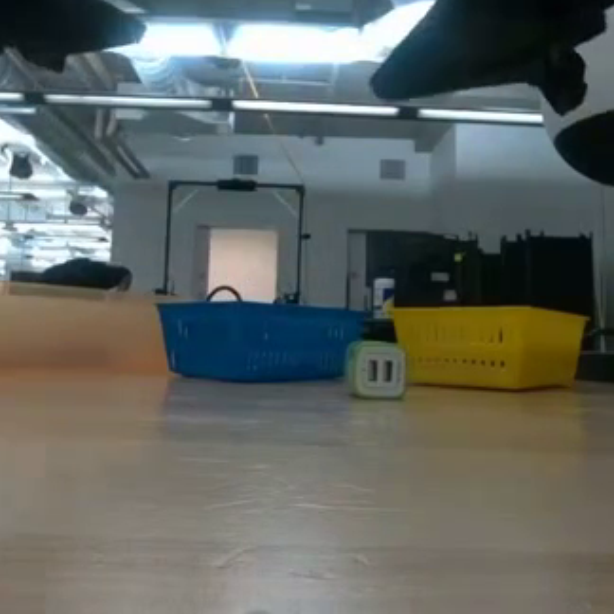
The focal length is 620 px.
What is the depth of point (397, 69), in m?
0.308
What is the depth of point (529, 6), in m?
0.270
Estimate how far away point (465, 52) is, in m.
0.284
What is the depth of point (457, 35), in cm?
29.0
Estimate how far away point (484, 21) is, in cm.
27.8
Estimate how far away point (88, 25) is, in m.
0.344
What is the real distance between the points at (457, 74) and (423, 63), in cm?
2.0
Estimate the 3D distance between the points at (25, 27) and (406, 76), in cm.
20.7
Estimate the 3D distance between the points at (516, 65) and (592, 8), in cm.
3.8
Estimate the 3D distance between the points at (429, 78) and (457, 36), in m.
0.023
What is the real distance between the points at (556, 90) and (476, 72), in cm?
6.2
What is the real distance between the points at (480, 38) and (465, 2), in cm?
2.5
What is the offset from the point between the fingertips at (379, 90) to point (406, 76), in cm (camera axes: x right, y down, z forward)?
1.1, -0.2, -1.5
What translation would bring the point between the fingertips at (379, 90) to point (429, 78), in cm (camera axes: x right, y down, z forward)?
2.1, 0.0, -1.8
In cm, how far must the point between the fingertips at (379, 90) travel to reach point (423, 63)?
2.9
